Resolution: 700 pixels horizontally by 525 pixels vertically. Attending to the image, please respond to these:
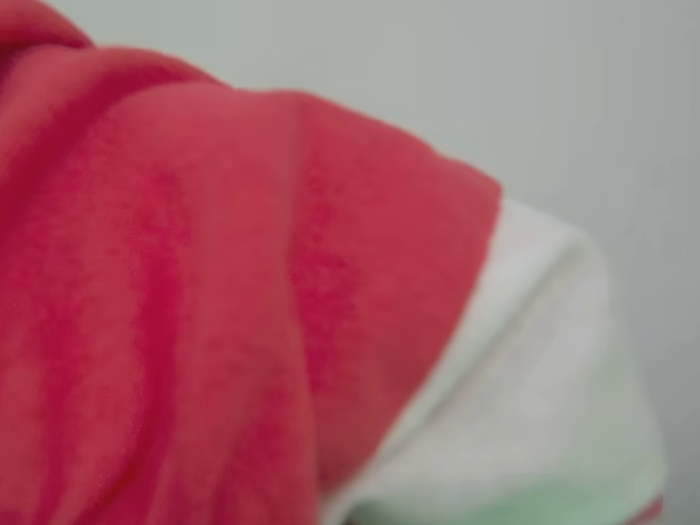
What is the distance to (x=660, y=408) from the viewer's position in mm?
622

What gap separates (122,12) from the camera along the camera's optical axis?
2.133 ft

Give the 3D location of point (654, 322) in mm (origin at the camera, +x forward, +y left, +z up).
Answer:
(595, -294, -60)

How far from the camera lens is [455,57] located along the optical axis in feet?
1.848

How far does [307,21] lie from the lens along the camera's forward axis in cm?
59.2

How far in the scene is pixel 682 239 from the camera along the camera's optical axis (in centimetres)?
56.2

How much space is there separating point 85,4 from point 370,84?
1.305 feet

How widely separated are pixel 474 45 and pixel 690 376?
0.391 metres

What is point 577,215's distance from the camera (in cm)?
58.2

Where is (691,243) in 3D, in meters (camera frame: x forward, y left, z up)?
(0.561, -0.308, 0.017)

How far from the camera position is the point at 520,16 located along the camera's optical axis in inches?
21.11

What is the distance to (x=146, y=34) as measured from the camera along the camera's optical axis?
651mm

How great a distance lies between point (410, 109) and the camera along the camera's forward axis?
1.945 feet

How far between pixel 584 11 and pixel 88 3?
0.570 m

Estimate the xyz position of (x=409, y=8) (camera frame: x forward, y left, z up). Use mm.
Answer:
(560, -55, 251)

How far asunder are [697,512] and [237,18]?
2.450 feet

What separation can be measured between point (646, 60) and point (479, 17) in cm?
14.6
